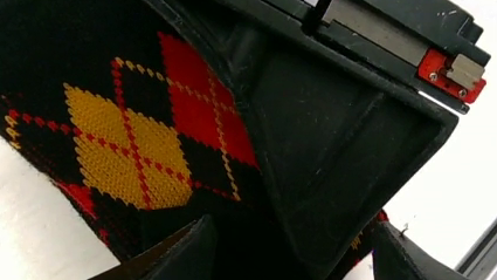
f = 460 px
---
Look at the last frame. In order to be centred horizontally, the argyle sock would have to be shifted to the right.
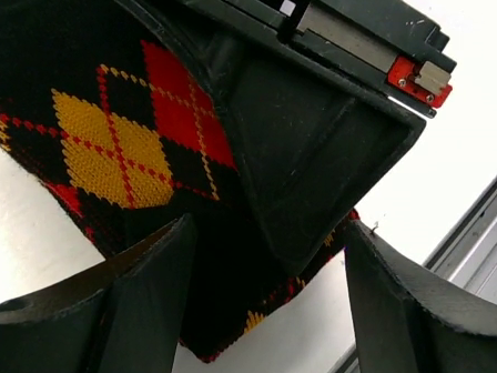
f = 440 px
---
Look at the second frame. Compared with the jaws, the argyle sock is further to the left in the image.
